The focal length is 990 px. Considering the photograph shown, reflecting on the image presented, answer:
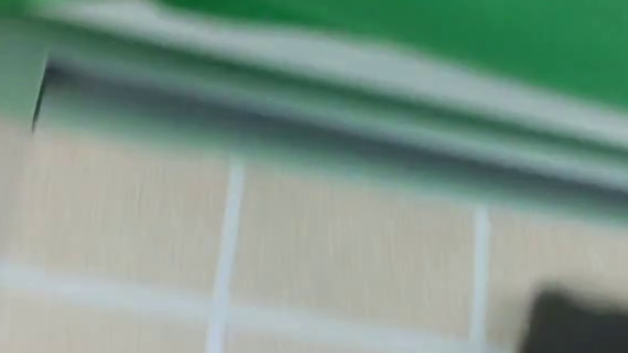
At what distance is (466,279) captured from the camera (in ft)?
0.590

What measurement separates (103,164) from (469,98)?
0.071 m

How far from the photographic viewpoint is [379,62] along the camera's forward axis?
19.5 cm

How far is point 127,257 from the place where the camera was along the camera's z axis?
0.168 metres

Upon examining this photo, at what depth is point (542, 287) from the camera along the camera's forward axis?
0.598 feet

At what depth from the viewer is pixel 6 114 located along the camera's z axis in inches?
6.84

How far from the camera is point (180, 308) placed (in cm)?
16.7

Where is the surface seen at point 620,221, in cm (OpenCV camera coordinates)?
(5.8, 0.9, 19.1)

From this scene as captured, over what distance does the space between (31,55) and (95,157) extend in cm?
2.2

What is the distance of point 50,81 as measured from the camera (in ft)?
0.582

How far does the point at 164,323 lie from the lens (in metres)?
0.165

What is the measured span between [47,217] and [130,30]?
0.129ft

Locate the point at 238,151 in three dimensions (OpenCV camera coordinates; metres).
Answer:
(-0.014, -0.004, 0.180)

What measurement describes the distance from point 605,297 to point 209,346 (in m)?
0.074

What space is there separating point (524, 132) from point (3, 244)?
0.099 m

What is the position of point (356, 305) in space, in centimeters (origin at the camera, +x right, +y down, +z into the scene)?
(0.7, 2.3, 17.4)

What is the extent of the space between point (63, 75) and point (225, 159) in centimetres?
3.2

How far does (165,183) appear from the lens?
0.575 ft
